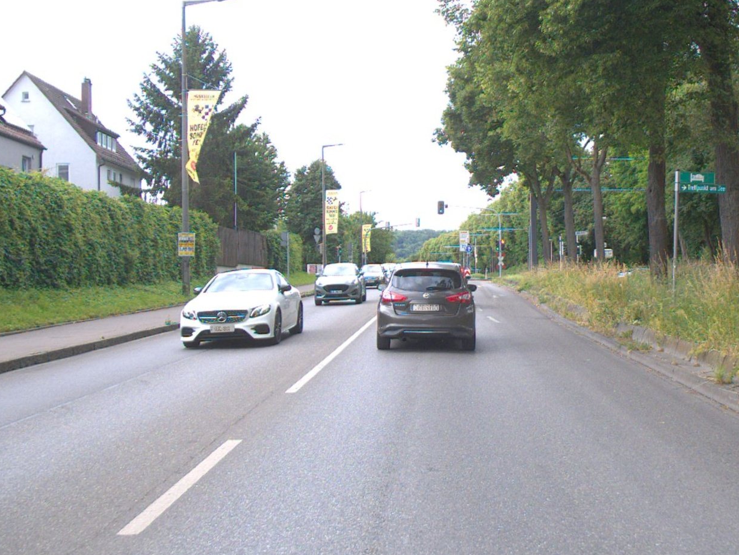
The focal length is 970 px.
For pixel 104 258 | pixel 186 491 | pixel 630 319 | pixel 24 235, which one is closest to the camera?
pixel 186 491

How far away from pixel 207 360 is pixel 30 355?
301 cm

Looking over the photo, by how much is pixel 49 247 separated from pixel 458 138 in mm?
21277

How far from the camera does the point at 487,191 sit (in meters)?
51.8

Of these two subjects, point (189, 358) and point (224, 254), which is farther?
point (224, 254)

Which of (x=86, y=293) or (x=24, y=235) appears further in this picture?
(x=86, y=293)

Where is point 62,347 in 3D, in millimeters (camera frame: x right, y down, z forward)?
(-5639, 1224, 18554)

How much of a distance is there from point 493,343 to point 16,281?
14486 mm

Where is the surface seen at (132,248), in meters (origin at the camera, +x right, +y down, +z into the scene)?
(-8.66, -1.02, 36.68)

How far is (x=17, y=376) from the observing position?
1540 cm

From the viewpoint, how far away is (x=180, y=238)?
3759 centimetres

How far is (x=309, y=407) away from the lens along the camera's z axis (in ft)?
34.8

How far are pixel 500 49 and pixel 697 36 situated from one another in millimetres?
3905

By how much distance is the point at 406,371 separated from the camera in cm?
1393

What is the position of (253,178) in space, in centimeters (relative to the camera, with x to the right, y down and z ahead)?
(-868, -714, 7400)

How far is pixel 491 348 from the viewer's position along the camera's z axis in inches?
703

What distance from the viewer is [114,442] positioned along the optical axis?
29.6 feet

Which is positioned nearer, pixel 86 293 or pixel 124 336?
pixel 124 336

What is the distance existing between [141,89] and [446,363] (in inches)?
1925

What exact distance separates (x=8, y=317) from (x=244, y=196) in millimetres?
38900

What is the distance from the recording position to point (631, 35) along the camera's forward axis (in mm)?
18783

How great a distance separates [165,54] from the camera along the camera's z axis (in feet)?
197

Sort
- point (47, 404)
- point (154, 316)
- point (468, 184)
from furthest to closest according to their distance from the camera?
point (468, 184), point (154, 316), point (47, 404)
